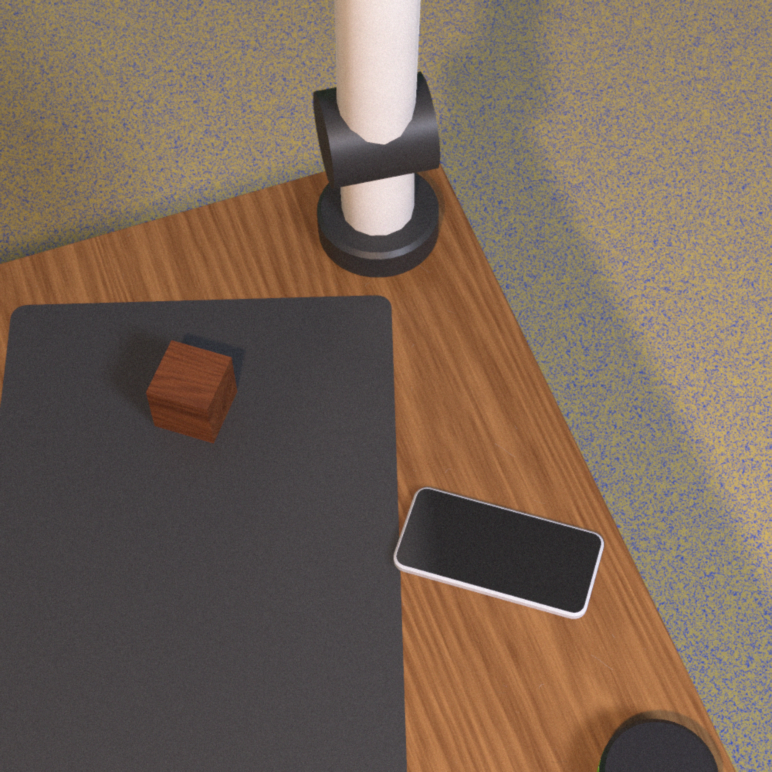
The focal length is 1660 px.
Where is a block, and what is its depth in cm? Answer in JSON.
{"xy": [192, 391], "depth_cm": 131.8}
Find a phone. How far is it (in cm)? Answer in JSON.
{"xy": [499, 552], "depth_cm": 128.9}
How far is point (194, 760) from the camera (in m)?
1.21
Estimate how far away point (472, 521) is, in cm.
130.3
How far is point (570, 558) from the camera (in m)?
1.28
